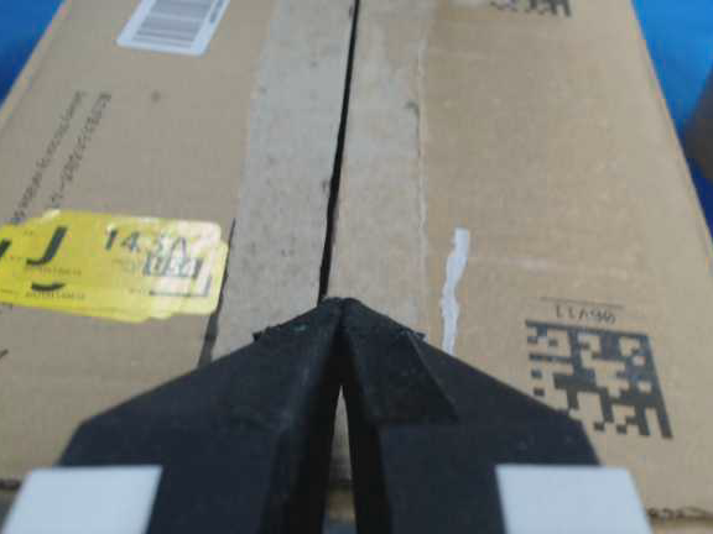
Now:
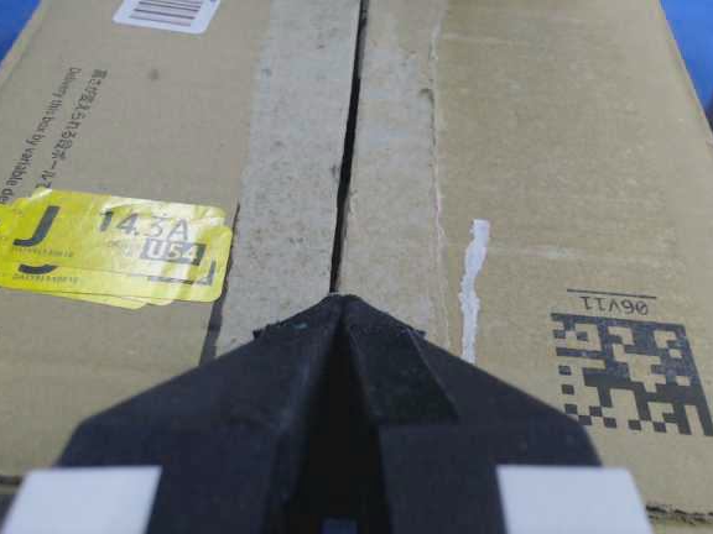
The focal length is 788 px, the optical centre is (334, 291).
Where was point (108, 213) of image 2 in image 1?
[113, 231]
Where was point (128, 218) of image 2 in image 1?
[131, 236]
